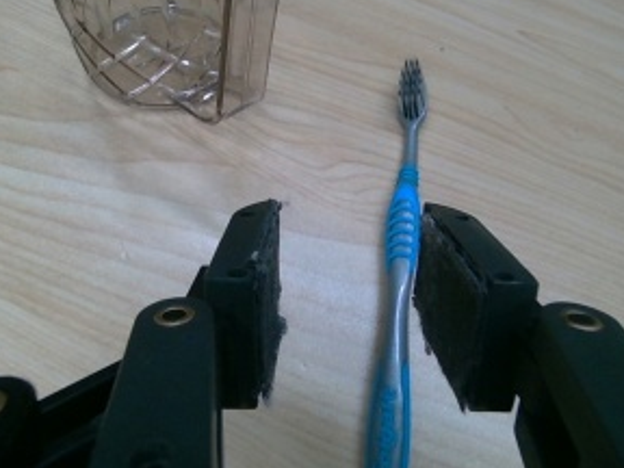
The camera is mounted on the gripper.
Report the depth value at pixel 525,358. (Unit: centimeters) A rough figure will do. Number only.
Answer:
7
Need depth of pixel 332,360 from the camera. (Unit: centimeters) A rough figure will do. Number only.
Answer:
16
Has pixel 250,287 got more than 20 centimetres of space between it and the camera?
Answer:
no
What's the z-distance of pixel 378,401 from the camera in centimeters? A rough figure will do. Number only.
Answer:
15
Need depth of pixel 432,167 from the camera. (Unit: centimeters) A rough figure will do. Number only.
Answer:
21
